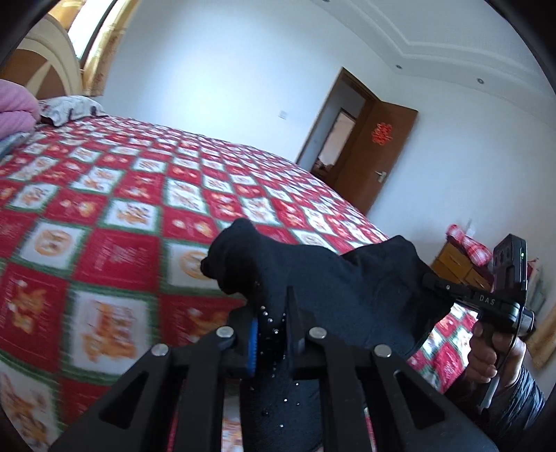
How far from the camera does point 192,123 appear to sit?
74.17 inches

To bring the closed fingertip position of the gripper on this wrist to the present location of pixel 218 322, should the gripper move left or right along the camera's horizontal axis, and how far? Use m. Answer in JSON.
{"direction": "left", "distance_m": 0.051}

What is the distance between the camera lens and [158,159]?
1.612ft

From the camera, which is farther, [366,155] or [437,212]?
[366,155]

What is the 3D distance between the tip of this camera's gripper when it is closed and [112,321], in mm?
138

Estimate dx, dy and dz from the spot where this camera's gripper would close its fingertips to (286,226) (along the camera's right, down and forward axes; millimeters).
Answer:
(33, -58, 343)

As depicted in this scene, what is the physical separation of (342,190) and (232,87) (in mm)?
2018

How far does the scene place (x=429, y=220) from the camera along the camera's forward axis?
6.035 ft

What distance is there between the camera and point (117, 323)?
0.133m

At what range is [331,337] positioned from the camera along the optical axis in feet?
0.238

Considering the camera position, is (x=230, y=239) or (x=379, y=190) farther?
(x=379, y=190)

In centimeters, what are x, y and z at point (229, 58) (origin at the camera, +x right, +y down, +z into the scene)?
(-42.6, -183.7, 157.7)

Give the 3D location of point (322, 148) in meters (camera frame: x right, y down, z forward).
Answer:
(1.127, -1.953, 4.295)

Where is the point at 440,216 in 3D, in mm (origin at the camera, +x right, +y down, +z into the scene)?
(1792, -221, 1716)

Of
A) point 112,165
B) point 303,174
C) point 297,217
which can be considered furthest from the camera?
point 303,174

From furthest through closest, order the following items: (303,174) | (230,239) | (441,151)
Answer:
1. (441,151)
2. (303,174)
3. (230,239)

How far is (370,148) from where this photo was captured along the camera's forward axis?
2504 millimetres

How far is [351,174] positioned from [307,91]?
1.307m

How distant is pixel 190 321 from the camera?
0.174 m

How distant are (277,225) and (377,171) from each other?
250.6 cm

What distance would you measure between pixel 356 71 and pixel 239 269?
3.174 m

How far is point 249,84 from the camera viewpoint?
1840 mm

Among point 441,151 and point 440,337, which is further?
point 441,151

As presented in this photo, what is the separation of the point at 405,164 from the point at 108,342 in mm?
2858

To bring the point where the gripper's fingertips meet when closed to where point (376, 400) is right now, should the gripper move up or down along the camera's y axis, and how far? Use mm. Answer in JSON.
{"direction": "down", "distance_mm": 17}

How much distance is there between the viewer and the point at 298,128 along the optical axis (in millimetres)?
2357

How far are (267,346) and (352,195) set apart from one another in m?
2.946
